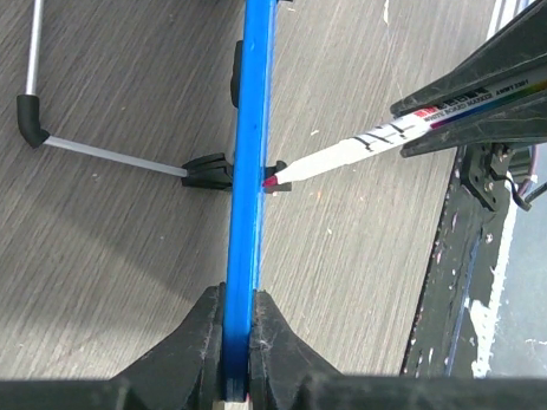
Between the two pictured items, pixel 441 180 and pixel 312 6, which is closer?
pixel 312 6

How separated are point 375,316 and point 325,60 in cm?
21.1

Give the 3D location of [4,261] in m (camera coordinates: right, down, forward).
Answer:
(-0.132, 0.028, 0.239)

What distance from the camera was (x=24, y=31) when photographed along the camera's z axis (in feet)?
0.862

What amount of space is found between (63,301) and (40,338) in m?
0.021

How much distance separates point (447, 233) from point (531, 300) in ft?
0.625

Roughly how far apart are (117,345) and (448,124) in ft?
0.655

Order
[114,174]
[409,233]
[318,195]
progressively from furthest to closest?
1. [409,233]
2. [318,195]
3. [114,174]

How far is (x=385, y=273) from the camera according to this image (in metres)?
0.438

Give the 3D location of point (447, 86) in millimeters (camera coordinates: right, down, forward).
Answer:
(66, -45, 203)

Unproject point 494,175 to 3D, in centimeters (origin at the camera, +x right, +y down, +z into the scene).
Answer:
(23.9, -3.1, 57.3)

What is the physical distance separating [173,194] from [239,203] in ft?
0.655

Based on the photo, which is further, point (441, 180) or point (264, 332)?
point (441, 180)

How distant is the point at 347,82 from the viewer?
0.437 m

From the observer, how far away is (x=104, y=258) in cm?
27.5

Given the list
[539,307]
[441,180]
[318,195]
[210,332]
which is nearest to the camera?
[210,332]

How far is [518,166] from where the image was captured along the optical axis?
0.629 m

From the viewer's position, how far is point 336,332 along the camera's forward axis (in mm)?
389

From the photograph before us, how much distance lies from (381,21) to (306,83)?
12.9cm

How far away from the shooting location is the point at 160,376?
0.079 m

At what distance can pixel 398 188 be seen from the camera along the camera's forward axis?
18.35 inches

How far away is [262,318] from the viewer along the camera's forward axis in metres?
0.114

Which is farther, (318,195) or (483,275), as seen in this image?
(483,275)
